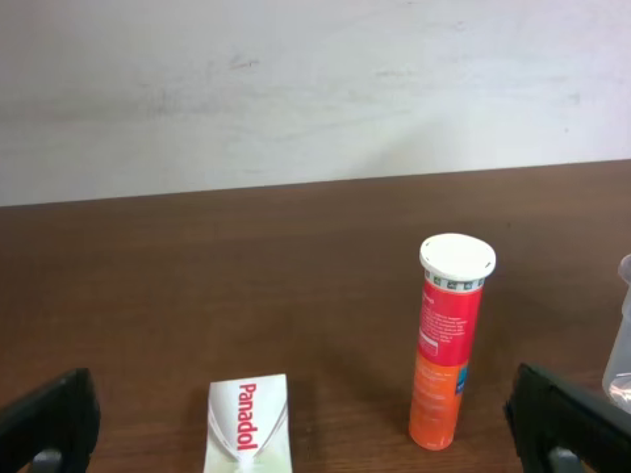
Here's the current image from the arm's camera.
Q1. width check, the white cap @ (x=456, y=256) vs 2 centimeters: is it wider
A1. yes

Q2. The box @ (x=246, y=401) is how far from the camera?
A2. 26.2 centimeters

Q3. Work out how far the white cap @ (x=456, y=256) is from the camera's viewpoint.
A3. 20.0 centimeters

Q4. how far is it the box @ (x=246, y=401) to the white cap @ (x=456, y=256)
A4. 15.4 centimeters

